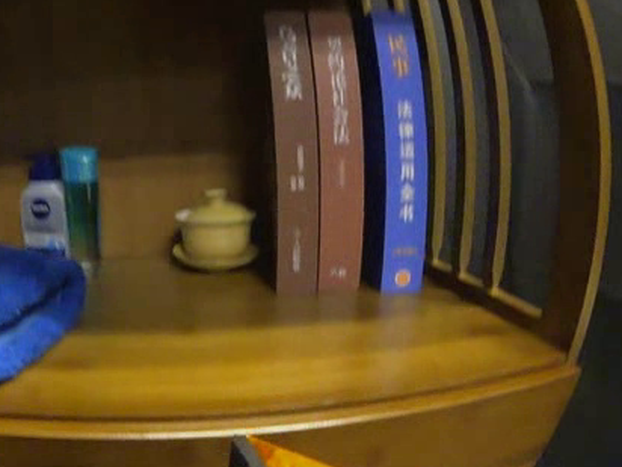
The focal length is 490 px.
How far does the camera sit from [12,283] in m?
0.27

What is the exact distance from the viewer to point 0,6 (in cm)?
43.7

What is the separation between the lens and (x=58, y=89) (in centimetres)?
48.1

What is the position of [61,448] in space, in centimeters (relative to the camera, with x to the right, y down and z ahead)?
(-10.8, 11.8, 19.1)

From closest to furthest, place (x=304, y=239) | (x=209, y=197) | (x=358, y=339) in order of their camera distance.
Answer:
1. (x=358, y=339)
2. (x=304, y=239)
3. (x=209, y=197)

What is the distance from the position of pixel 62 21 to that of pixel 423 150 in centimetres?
41.8

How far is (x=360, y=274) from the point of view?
1.520 feet

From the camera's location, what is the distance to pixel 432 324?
359 mm

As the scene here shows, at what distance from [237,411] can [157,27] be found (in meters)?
0.48

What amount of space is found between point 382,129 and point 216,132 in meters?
0.22

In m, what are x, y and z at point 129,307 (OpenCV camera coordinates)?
(-0.141, 0.068, 0.366)

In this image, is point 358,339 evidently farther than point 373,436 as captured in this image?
Yes

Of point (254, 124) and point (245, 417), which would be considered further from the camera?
point (254, 124)

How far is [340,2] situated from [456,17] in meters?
0.22

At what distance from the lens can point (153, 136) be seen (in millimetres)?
524

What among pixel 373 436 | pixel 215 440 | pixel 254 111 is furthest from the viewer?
pixel 254 111

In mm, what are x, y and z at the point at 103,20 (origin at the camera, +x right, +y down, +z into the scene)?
(-214, -284, 481)

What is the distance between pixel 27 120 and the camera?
47.6cm

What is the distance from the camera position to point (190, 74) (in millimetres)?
523

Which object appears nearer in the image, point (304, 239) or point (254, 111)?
point (304, 239)

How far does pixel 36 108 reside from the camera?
477mm

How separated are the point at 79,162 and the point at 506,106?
0.39 metres

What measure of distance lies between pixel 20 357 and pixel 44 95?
1.242ft
